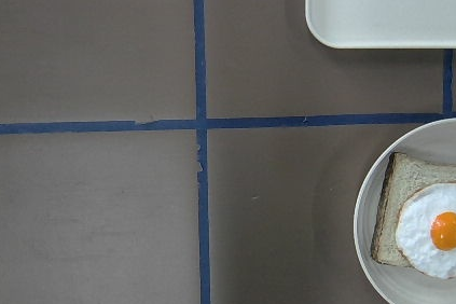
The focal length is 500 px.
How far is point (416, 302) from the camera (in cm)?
48.9
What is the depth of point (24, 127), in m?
0.48
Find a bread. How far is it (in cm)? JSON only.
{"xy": [409, 174], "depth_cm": 47.1}
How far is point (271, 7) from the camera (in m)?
0.47
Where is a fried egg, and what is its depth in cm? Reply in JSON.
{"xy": [445, 220], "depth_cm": 46.6}
